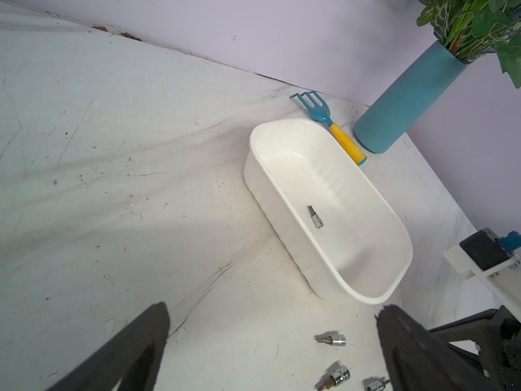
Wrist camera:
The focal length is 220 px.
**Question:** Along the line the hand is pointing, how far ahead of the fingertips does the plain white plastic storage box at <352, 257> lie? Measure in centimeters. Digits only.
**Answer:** 18.8

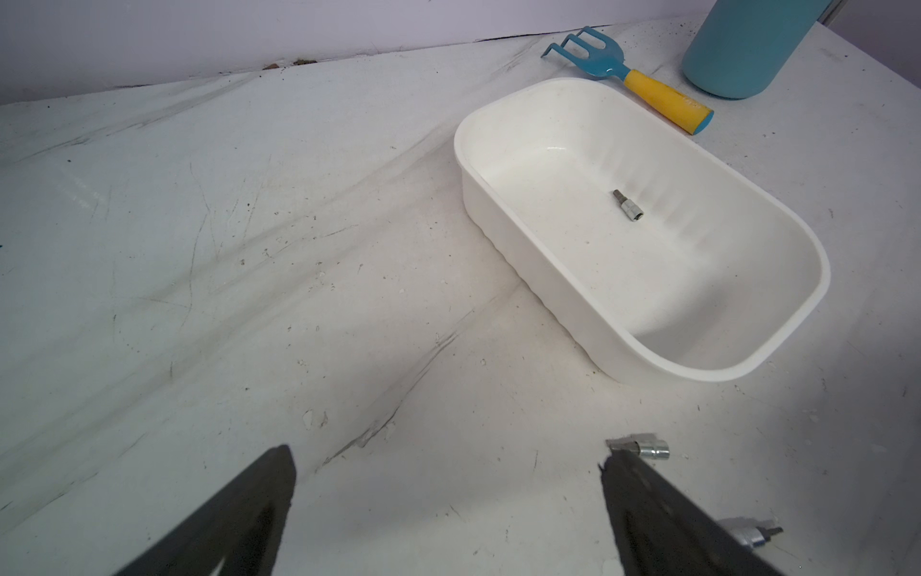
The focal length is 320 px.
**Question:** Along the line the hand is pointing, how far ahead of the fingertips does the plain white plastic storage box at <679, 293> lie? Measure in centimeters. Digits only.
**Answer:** 16.6

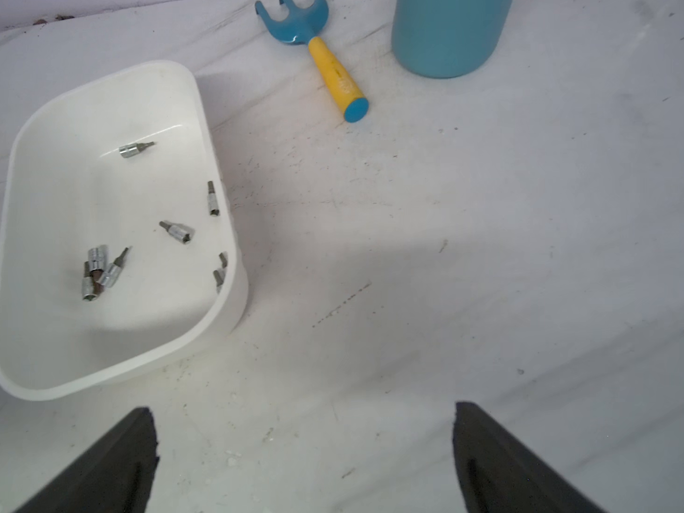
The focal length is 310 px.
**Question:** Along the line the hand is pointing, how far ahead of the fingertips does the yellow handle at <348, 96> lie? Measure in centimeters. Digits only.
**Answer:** 24.8

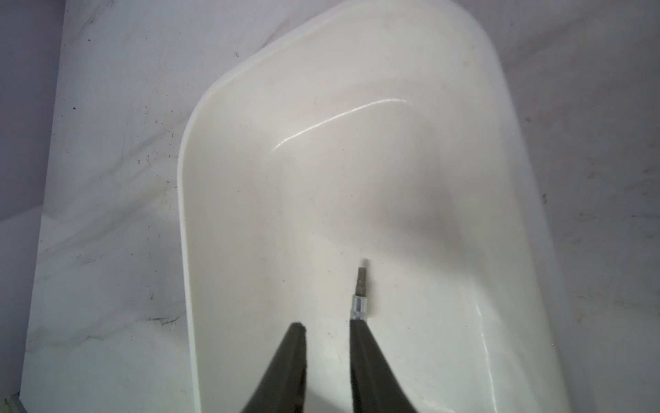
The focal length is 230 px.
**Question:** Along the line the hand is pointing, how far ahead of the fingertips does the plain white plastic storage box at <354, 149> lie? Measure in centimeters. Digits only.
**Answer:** 9.3

